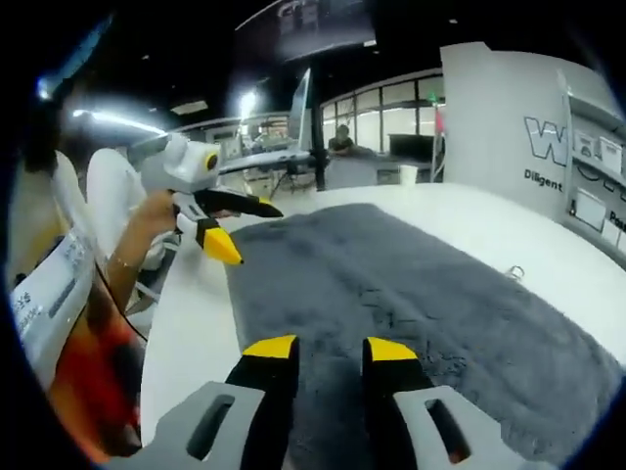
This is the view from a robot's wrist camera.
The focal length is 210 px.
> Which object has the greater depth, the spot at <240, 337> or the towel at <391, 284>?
The towel at <391, 284>.
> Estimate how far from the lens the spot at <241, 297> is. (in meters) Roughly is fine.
0.21 m.
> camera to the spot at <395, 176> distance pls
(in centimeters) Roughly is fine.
233 cm.
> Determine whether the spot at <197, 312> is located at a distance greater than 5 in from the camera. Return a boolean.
True
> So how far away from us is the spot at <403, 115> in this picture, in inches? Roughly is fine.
132 in.
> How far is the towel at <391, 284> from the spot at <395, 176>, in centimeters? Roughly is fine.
242 cm.
